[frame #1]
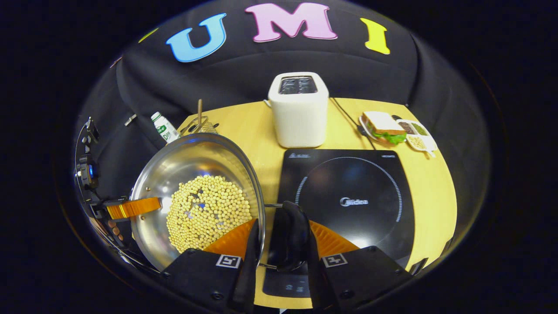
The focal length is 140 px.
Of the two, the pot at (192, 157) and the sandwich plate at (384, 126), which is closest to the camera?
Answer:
The pot.
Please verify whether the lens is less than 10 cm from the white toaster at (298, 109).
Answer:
No.
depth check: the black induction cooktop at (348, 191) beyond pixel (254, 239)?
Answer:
Yes.
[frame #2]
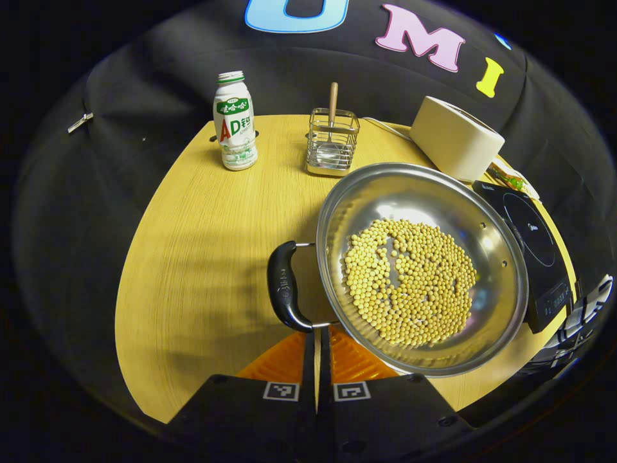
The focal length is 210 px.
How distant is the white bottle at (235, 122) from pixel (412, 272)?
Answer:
34.3 cm.
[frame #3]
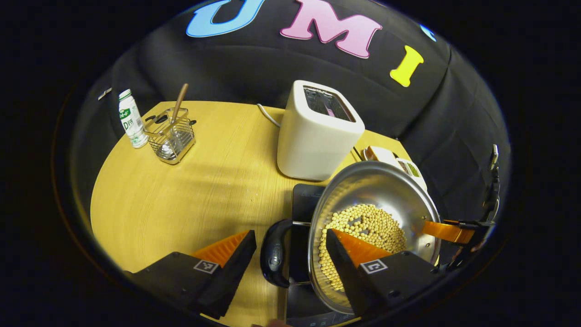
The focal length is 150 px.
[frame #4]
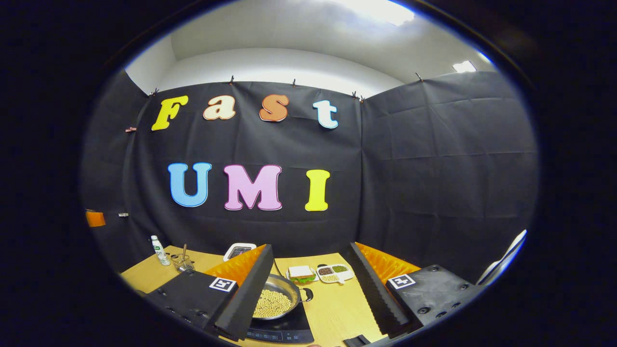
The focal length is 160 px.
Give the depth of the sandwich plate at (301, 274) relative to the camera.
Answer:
55.2 cm.
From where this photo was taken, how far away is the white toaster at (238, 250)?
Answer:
58.7 cm.
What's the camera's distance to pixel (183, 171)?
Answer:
73.3 cm.
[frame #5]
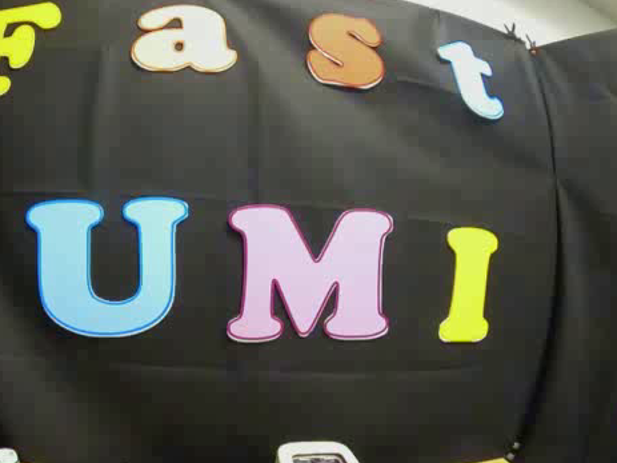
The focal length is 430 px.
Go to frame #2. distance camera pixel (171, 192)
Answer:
28.6 cm.
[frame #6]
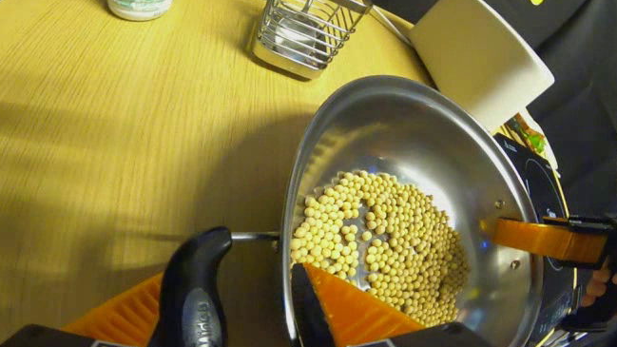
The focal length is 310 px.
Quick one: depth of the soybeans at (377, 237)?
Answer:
22.9 cm.
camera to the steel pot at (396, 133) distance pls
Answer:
25.1 cm.
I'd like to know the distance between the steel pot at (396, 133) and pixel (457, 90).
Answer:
22.6 cm.
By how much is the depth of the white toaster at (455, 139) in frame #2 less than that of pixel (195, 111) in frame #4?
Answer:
45.2 cm.
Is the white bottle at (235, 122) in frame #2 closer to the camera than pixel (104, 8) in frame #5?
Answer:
Yes.
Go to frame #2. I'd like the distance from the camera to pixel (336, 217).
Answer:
22.4 cm.
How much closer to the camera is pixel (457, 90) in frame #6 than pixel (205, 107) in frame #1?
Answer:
29.2 cm.
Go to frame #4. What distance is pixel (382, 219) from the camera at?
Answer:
94.2 cm.
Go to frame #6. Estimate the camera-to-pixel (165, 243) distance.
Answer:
15.0 cm.
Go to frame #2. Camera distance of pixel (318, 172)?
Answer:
32.7 cm.
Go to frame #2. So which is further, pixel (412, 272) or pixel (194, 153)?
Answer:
Pixel (194, 153).
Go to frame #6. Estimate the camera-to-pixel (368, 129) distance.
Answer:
23.5 cm.
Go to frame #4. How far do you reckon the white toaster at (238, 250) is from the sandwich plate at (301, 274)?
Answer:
30.8 cm.
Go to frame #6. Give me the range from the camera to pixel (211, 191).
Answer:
18.0 cm.
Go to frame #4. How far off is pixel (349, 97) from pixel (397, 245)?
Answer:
136.7 cm.
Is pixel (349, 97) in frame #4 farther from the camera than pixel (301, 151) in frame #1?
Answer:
Yes.
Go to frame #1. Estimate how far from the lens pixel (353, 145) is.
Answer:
35.0 cm.
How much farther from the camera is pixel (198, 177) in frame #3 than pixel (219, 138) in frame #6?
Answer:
6.5 cm.
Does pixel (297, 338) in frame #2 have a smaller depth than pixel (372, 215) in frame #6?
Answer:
Yes.
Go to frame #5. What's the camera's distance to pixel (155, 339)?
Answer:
78.6 cm.
